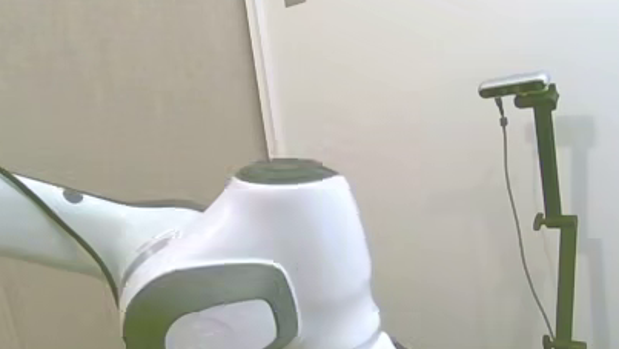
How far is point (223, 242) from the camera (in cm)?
39.0
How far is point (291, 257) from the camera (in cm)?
40.0
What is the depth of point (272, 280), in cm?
38.8
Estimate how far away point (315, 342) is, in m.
0.43
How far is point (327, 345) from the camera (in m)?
0.43
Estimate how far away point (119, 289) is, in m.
0.48
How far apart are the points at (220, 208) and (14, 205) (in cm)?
14.9
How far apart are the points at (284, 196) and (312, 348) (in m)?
0.11
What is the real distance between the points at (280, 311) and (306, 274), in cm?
3.2
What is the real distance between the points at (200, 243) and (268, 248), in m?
0.04
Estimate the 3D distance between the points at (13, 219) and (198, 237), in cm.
14.2
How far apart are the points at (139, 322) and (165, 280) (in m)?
0.03
